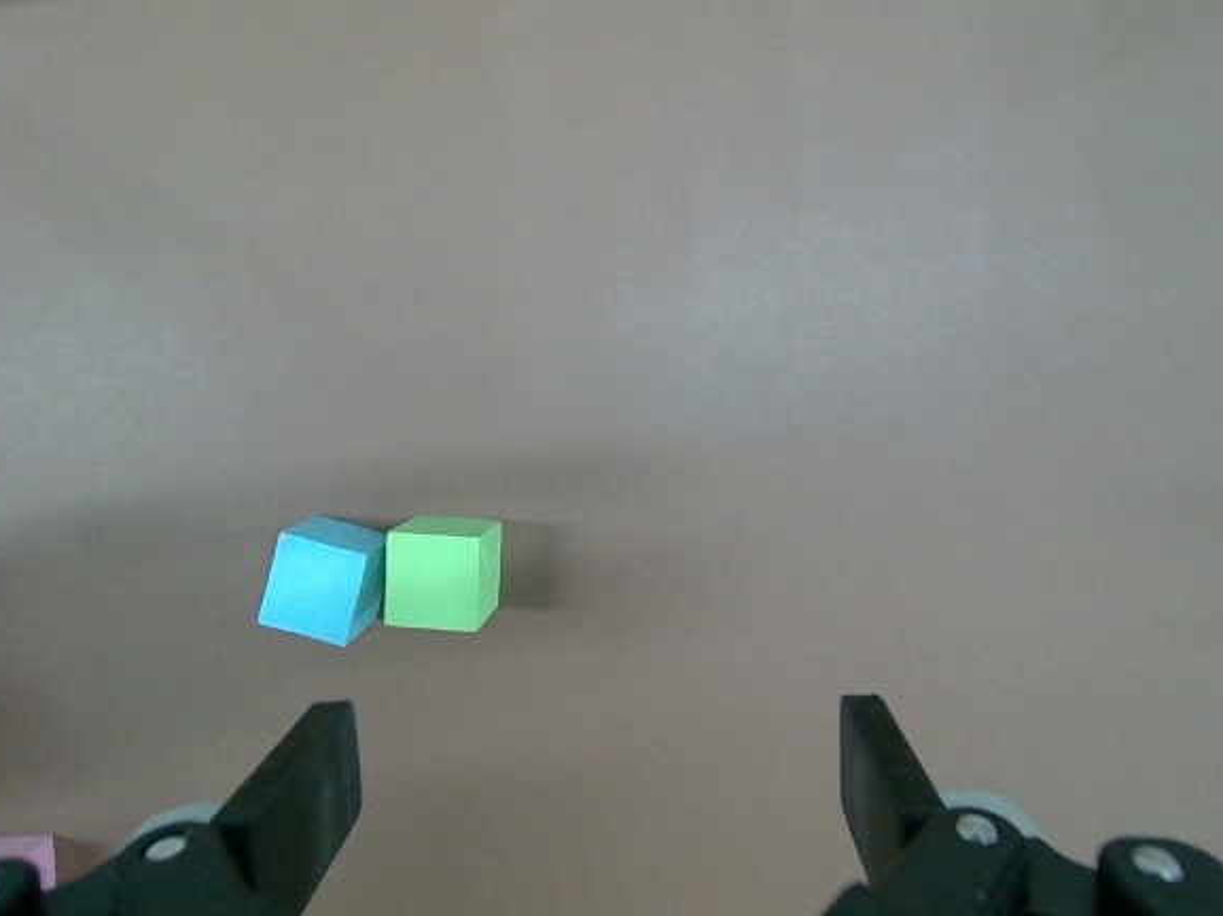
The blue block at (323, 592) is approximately 71 millimetres in width.
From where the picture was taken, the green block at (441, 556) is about 511 millimetres away.
